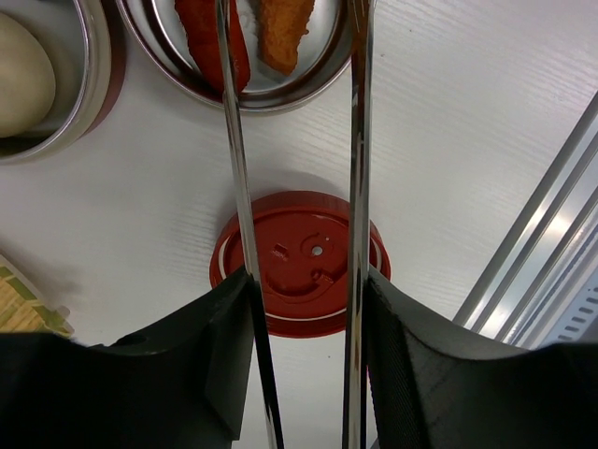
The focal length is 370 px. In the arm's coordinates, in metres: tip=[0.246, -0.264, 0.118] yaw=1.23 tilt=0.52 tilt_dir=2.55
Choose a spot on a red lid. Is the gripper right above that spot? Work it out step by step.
Red lid: at (302, 226)
Going straight down, the gripper lands at: (289, 213)
Offset right in the image ~ 0.007 m
Offset up in the image ~ -0.011 m
Image right, in the arm's axes = (cos(yaw), sin(yaw)) = (cos(1.23), sin(1.23)) = (0.334, 0.942)
Image up, in the arm's axes = (-sin(yaw), cos(yaw)) = (-0.942, 0.334)
Move = offset right * image right + offset up * image up = 0.007 * (0.334, 0.942) + (-0.011) * (-0.942, 0.334) = (0.013, 0.003) m
Goal = tip + move = (0.246, -0.264) + (0.013, 0.003) = (0.259, -0.261) m
Distance to move = sqrt(0.013**2 + 0.003**2) = 0.013 m
Lined up (within 0.02 m)? 0.013 < 0.02, so yes
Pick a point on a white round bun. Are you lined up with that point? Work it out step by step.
White round bun: at (28, 81)
Going straight down, the gripper lands at: (289, 213)
Offset right in the image ~ -0.122 m
Offset up in the image ~ 0.075 m
Image right, in the arm's axes = (cos(yaw), sin(yaw)) = (cos(1.23), sin(1.23)) = (0.334, 0.942)
Image up, in the arm's axes = (-sin(yaw), cos(yaw)) = (-0.942, 0.334)
Move = offset right * image right + offset up * image up = -0.122 * (0.334, 0.942) + 0.075 * (-0.942, 0.334) = (-0.111, -0.090) m
Goal = tip + move = (0.246, -0.264) + (-0.111, -0.090) = (0.135, -0.354) m
Distance to move = sqrt((-0.111)**2 + (-0.090)**2) = 0.143 m
Lined up (within 0.02 m)? 0.143 >= 0.02, so no
